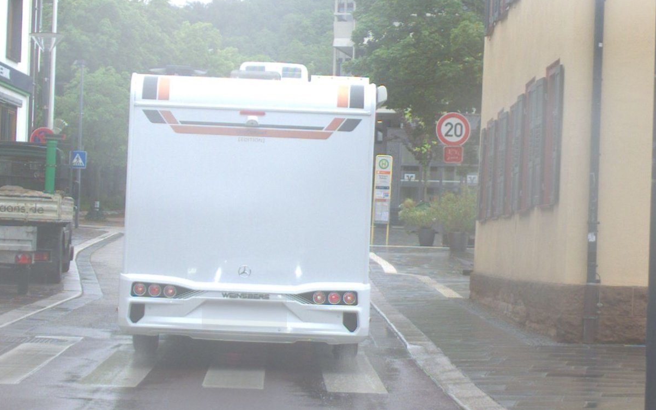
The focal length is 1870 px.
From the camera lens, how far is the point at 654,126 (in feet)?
66.8

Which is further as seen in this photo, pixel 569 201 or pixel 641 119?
pixel 569 201

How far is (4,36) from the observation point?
47.9m

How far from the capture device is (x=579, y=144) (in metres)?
20.9

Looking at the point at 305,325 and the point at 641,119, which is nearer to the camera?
the point at 305,325

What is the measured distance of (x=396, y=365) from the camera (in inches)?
643

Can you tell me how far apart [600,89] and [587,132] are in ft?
1.60

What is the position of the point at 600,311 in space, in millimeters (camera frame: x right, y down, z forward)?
(2955, 1150, 20224)

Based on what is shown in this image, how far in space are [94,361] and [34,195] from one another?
15248mm

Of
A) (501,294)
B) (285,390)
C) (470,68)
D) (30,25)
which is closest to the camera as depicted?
(285,390)

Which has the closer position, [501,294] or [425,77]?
[501,294]

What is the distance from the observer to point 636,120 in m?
20.3

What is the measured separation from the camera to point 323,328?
16.3 meters

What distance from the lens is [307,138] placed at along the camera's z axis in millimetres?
16356

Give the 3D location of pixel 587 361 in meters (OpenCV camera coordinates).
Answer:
(2.82, 1.68, 20.27)

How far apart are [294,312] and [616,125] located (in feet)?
18.1

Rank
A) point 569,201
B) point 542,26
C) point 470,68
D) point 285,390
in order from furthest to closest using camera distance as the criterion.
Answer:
point 470,68 > point 542,26 > point 569,201 > point 285,390

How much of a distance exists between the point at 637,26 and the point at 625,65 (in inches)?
16.9

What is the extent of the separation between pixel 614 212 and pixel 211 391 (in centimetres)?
671

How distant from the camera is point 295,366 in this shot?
17136 mm

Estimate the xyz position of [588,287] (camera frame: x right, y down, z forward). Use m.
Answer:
(2.82, 0.89, 20.22)

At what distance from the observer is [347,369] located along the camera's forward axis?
1718cm

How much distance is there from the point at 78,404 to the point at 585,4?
9.47m
